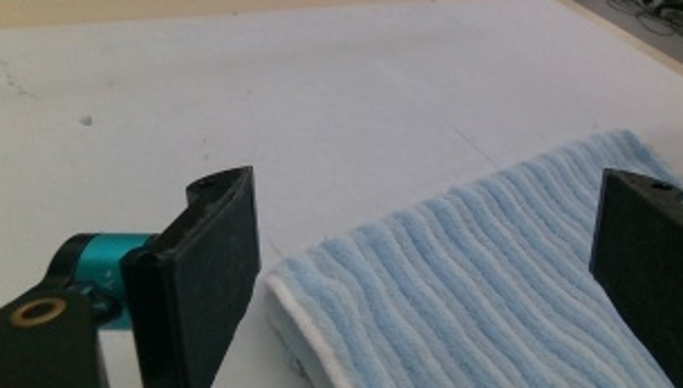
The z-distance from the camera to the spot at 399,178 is 256 millimetres.
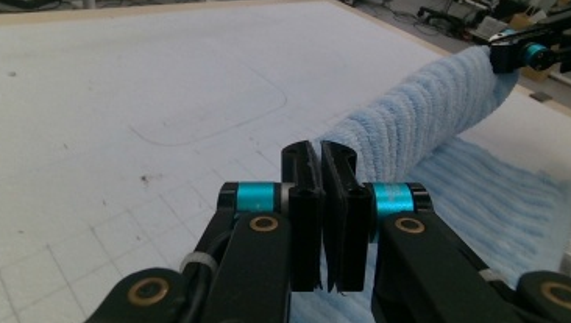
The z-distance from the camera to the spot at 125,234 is 176 millimetres.
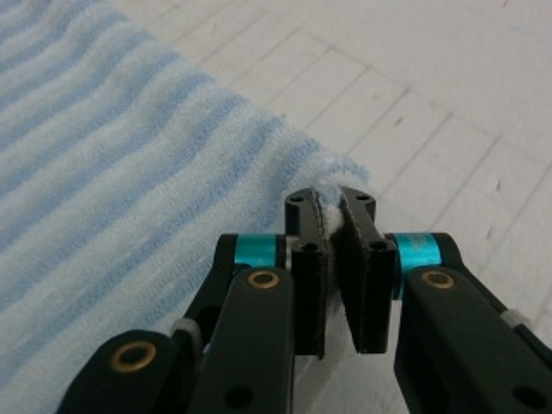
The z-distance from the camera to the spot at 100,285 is 103 millimetres.
